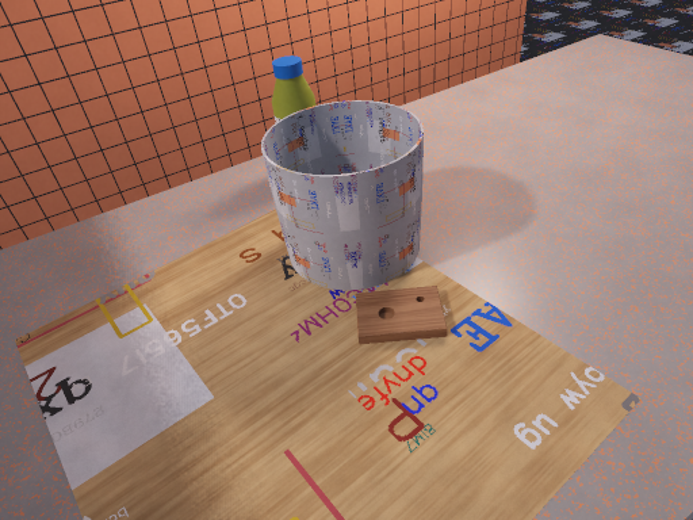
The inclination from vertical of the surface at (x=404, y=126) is 1 deg.
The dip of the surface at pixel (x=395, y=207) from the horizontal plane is 88 deg.
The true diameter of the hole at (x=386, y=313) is 0.5 inches.
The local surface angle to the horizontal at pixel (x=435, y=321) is 1 deg.
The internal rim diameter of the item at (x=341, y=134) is 5.0 inches.
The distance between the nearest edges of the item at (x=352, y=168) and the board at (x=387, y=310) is 0.5 inches.
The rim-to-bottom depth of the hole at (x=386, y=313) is 0.2 inches.
